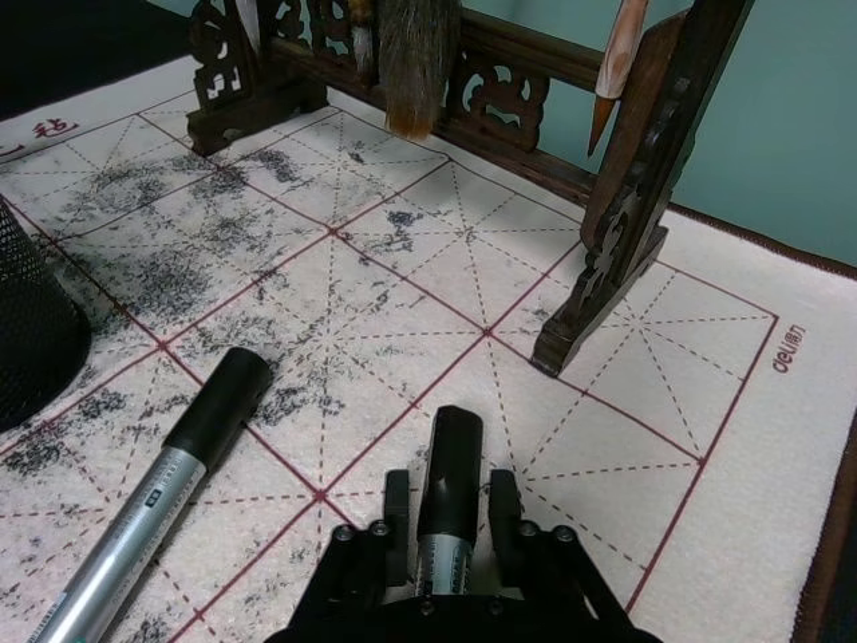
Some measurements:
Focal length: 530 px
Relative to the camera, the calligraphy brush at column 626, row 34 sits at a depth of one hundred sixty-seven millimetres.
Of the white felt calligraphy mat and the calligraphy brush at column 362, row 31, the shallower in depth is the white felt calligraphy mat.
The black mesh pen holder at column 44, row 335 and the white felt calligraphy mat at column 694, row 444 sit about two hundred fifty-six millimetres from each other.
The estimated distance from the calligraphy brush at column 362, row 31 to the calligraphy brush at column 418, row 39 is fifty-four millimetres.
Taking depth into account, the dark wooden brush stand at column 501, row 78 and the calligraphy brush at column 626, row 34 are seventy millimetres apart.
